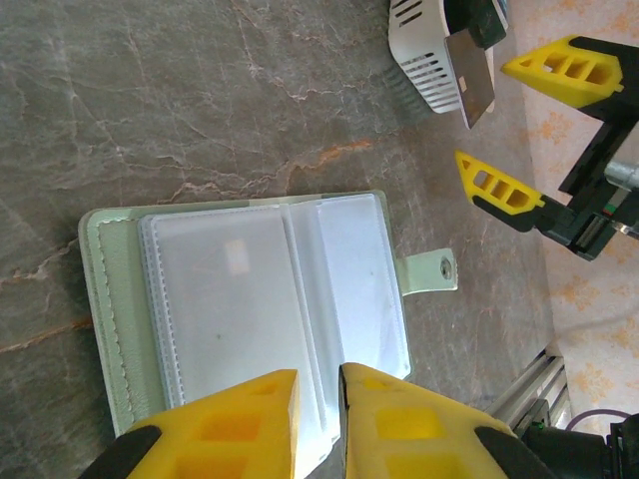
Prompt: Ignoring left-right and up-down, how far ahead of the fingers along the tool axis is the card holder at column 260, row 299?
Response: 0.040 m.

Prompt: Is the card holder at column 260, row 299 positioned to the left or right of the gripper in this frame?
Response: Left.

